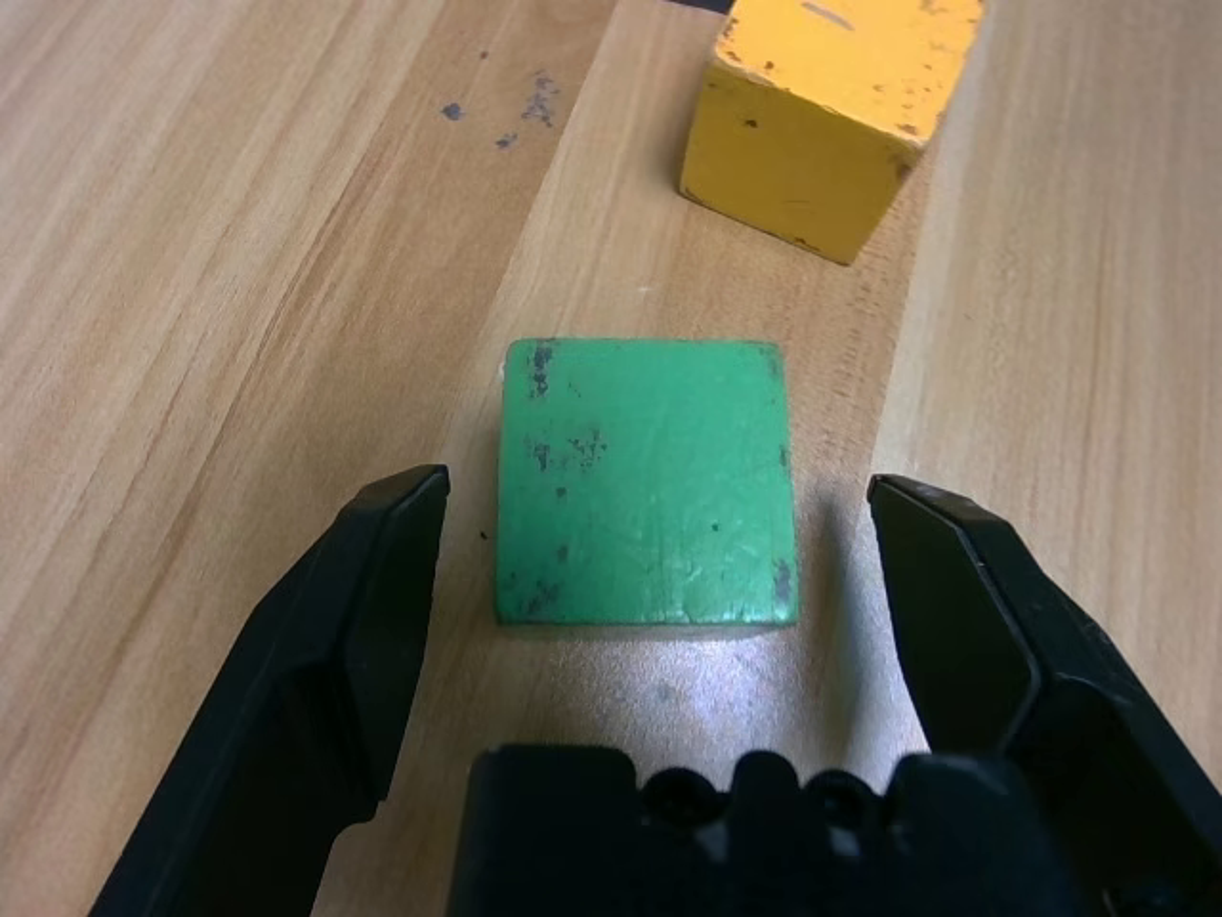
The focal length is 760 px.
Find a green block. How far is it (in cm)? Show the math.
Pixel: (646, 488)
Endpoints: (501, 481), (789, 481)
Apparent size = 789 - 501 = 288 px
Actual size ≈ 3.8 cm
Depth = focal length * actual size / apparent size = 760 * 3.8 / 288 = 10.0 cm
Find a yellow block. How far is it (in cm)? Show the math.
Pixel: (825, 94)
Endpoints: (714, 49), (928, 140)
Apparent size = sqrt((928 - 714)^2 + (140 - 49)^2) = 233 px
Actual size ≈ 3.8 cm
Depth = focal length * actual size / apparent size = 760 * 3.8 / 233 = 12.4 cm
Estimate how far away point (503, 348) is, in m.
0.15
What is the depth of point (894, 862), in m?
0.06
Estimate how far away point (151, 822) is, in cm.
6.0
